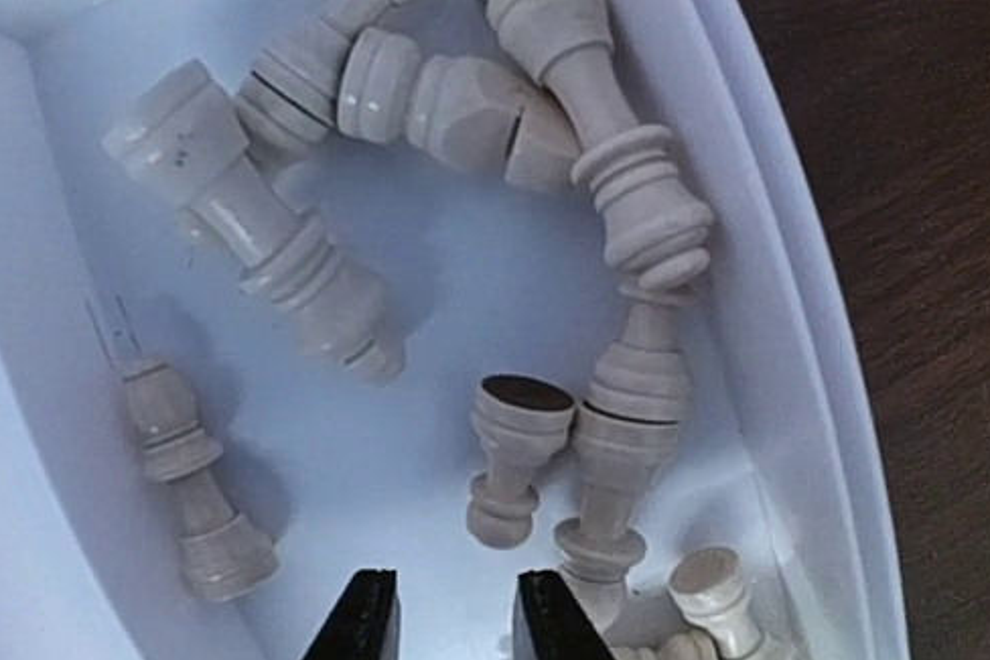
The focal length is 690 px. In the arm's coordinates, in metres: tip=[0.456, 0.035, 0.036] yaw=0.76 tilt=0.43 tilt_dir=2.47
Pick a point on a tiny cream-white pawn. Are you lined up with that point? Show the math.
Tiny cream-white pawn: at (467, 110)
Where the gripper would land: (461, 551)
Error right in the image ~ 0.003 m
Error up in the image ~ 0.072 m
Image right, in the arm's axes = (cos(yaw), sin(yaw)) = (cos(0.76), sin(0.76)) = (0.725, 0.689)
Image up, in the arm's axes = (-sin(yaw), cos(yaw)) = (-0.689, 0.725)
Move = error right * image right + error up * image up = 0.003 * (0.725, 0.689) + 0.072 * (-0.689, 0.725) = (-0.047, 0.054) m
Target = tip + move = (0.456, 0.035) + (-0.047, 0.054) = (0.409, 0.089) m
Length of the move = sqrt((-0.047)**2 + 0.054**2) = 0.072 m
Lined up (within 0.02 m)? 0.072 >= 0.02, so no
